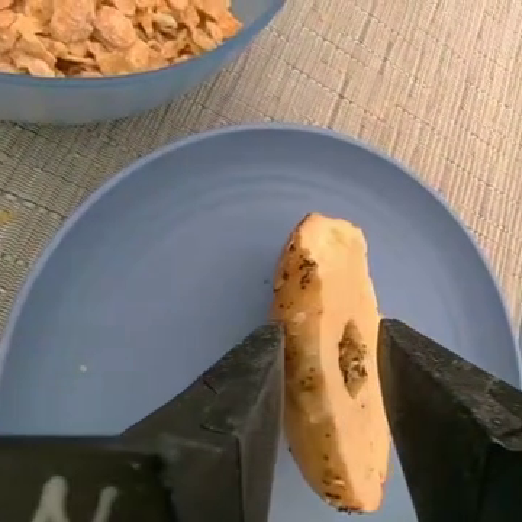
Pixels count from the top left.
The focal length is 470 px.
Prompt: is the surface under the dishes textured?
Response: yes, it has a woven texture.

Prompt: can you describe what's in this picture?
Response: two dark gripper fingers are on either side of a long, pale orange wedge-shaped piece with brown specks, over a blue plate. a blue bowl of golden flakes sits at the top left, and everything is on a beige woven surface.

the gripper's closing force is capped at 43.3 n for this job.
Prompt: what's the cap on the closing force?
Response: the closing force is capped at 43.3 n.

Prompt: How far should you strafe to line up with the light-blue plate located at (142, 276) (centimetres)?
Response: 6.2 centimetres left

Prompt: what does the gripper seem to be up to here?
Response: it seems to be picking up or putting down a wedge-shaped food-like piece on a plate.

